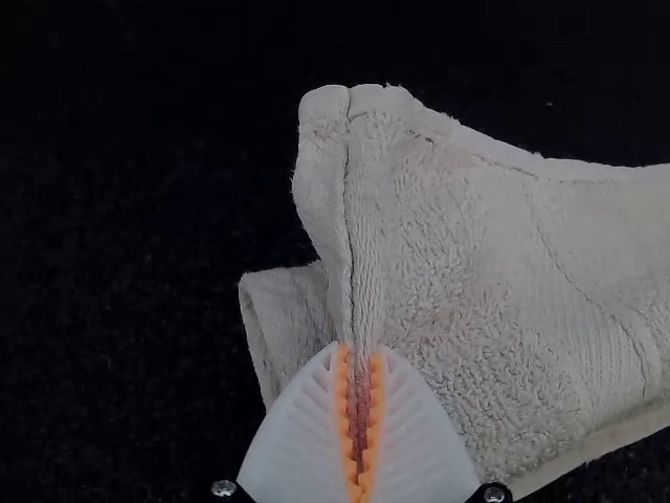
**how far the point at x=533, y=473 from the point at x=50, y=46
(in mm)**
Straight line: 262 millimetres.

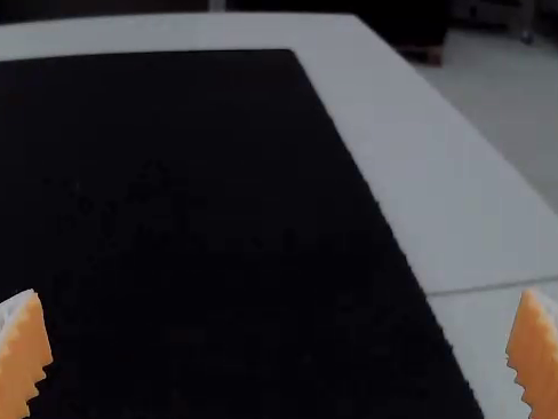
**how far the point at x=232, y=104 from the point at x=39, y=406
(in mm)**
Straight line: 445 millimetres.

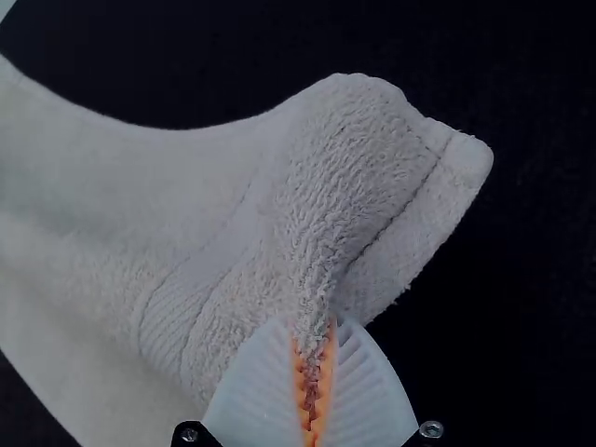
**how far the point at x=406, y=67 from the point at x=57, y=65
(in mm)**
Straight line: 285 millimetres.

